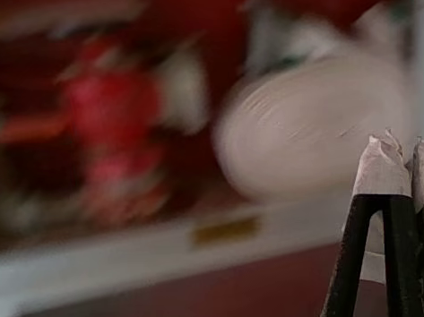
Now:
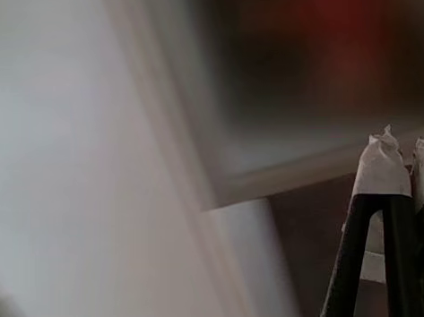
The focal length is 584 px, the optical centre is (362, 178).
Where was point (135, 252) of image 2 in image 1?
out of view
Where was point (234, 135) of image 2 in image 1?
out of view
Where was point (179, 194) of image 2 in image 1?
out of view
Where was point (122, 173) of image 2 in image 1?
out of view
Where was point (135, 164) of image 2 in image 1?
out of view
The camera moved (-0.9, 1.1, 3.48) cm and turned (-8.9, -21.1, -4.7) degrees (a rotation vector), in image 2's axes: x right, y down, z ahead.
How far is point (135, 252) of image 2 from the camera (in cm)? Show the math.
Match in image 1: out of view, so can't triangulate
Depth ≈ 117.1 cm
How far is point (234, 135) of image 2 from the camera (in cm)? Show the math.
Match in image 1: out of view, so can't triangulate
Depth ≈ 77.8 cm
